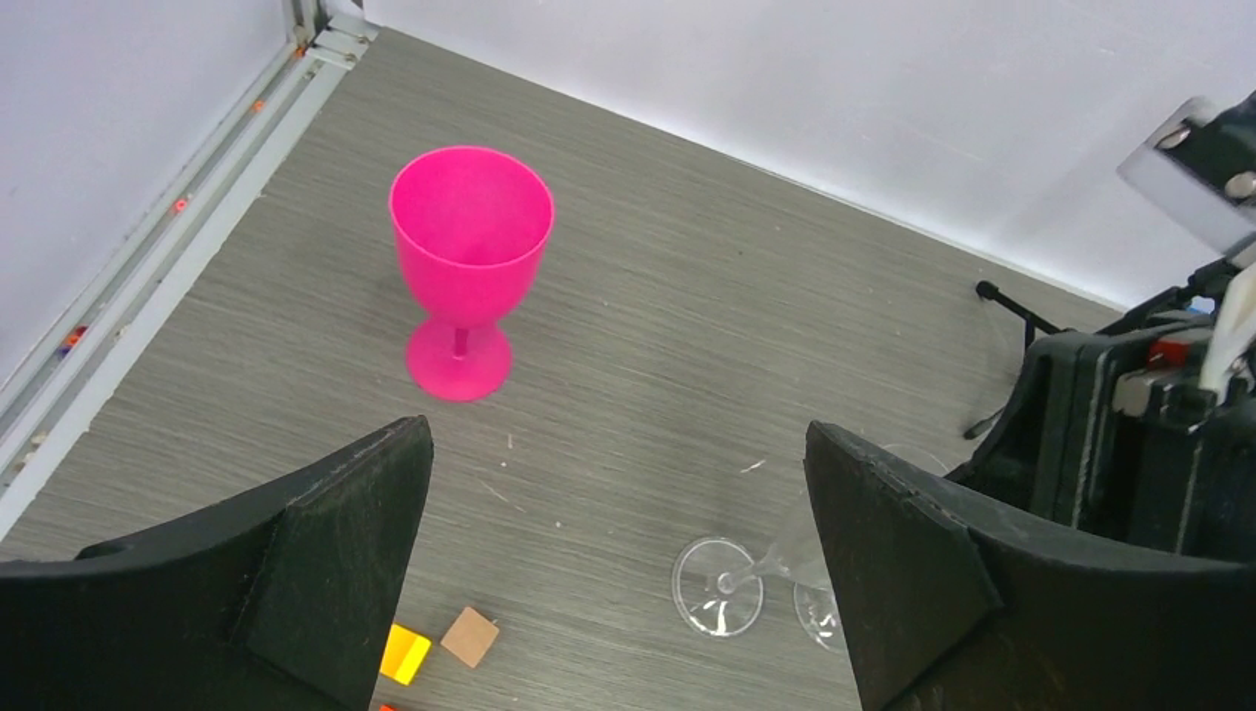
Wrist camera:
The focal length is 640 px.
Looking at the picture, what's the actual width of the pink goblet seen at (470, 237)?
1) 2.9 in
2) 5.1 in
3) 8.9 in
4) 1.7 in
1)
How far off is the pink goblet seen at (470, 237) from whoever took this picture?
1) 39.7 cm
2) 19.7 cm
1)
